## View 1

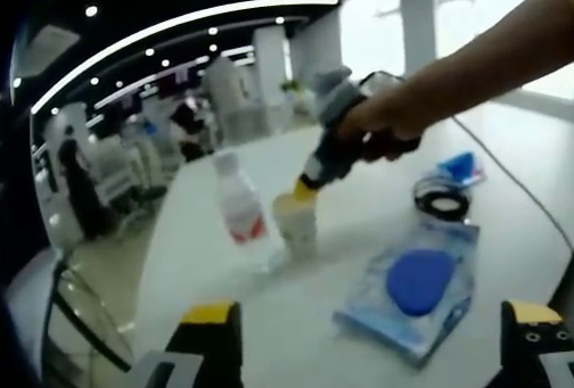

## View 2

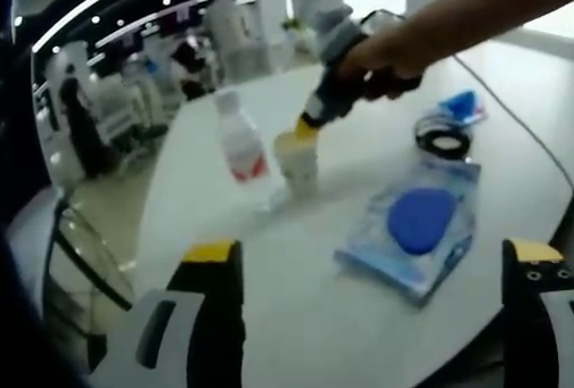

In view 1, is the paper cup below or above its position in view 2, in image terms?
below
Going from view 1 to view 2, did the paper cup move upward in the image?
yes
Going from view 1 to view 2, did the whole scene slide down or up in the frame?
up
